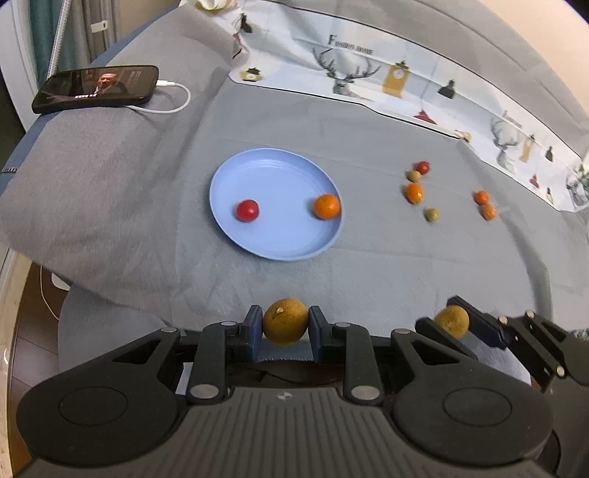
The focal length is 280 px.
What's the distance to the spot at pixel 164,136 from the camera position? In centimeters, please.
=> 29.3 cm
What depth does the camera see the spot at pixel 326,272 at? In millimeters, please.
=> 372 mm
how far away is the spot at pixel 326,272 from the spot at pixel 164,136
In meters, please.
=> 0.278 m
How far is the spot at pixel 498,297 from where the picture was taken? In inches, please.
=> 16.9 in
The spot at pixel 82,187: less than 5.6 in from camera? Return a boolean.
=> false
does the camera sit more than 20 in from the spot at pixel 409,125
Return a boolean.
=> true
